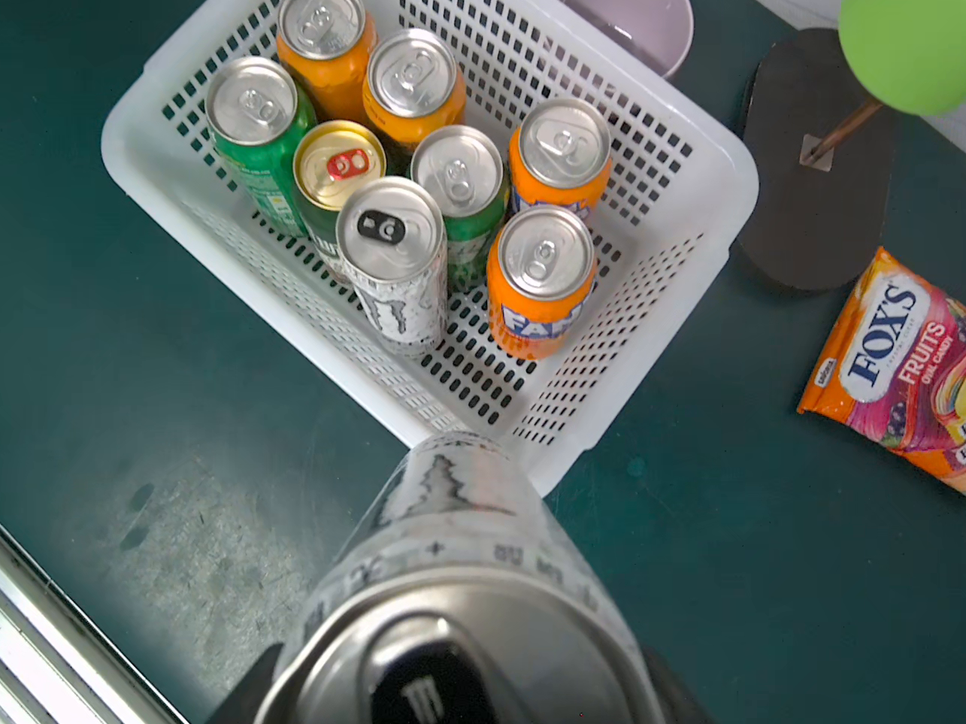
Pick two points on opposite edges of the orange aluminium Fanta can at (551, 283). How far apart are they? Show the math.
Real span ≈ 5.9 cm
Edges: (488, 283), (592, 283)
Span in the image = 592 - 488 = 104 px
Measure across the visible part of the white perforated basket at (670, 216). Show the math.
Real span ≈ 35.7 cm
Edges: (201, 7), (658, 355)
Span in the image = sqrt((658 - 201)^2 + (355 - 7)^2) = 574 px
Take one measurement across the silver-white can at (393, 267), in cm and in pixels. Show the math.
Real span ≈ 5.1 cm
Edges: (349, 279), (446, 255)
Span in the image = sqrt((446 - 349)^2 + (279 - 255)^2) = 100 px
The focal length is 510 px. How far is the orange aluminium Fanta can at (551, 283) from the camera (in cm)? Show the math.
Distance = focal length * real span / span in the image = 510 * 5.9 / 104 = 28.9 cm
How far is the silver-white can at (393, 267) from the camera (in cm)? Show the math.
Distance = focal length * real span / span in the image = 510 * 5.1 / 100 = 26.0 cm
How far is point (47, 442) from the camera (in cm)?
39.7
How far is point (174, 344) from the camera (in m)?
0.41
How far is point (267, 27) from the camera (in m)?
0.34
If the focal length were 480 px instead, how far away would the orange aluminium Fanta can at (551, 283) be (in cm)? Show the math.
Distance = focal length * real span / span in the image = 480 * 5.9 / 104 = 27.2 cm
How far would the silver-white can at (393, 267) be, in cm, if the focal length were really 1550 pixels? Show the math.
Distance = focal length * real span / span in the image = 1550 * 5.1 / 100 = 79.0 cm
